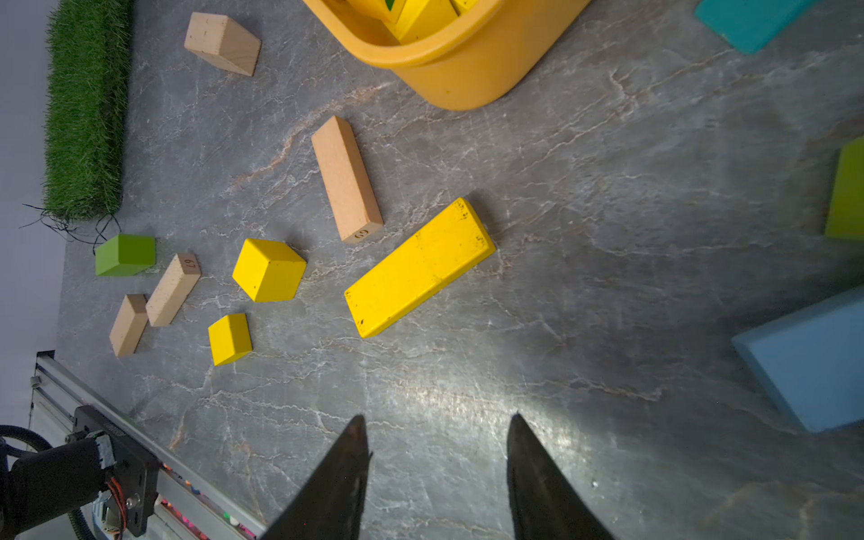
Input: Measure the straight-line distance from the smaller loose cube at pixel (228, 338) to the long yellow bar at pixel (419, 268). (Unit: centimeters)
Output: 17.7 cm
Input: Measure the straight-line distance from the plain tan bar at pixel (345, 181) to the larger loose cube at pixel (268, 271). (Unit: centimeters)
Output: 7.5 cm
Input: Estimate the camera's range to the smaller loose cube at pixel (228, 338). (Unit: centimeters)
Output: 23.5 cm
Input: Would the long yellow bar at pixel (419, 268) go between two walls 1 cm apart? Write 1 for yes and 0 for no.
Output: 0
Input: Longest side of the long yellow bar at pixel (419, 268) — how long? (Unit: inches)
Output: 3.5 in
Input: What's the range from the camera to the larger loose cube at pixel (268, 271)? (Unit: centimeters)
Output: 19.7 cm
